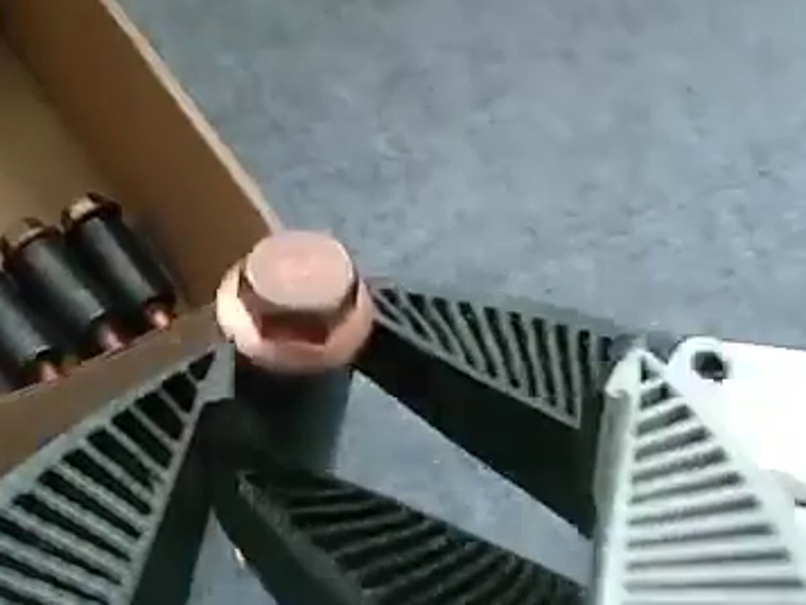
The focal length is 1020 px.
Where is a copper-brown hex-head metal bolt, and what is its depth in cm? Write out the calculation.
Pixel: (292, 305)
Edge pixels: (259, 429), (318, 232)
Apparent size = √((318 − 259)² + (429 − 232)²) = 206 px
True size ≈ 2.5 cm
Depth = focal length × true size ÷ apparent size = 1020 × 2.5 ÷ 206 = 12.4 cm
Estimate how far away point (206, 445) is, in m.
0.119
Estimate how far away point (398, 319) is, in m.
0.140
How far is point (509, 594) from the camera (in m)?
0.116
